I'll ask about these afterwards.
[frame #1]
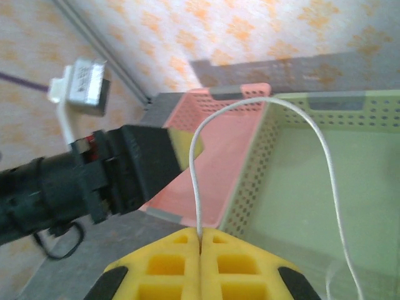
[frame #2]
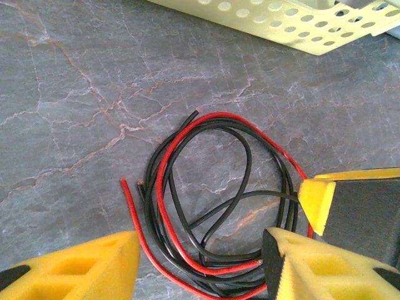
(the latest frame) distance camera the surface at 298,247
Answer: 0.074 m
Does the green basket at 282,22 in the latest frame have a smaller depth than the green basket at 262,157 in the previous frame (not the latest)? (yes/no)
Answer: yes
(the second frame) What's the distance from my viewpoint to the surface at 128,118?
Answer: 0.152 m
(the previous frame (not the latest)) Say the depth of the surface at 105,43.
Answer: 0.700 m
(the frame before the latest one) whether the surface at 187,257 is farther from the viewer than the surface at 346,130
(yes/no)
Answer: no
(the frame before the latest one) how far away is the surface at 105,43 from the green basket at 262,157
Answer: 0.569 m
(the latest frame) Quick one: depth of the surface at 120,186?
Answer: 0.146 m
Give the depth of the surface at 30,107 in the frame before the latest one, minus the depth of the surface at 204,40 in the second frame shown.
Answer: 0.414 m
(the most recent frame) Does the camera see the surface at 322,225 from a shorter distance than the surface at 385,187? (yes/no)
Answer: no
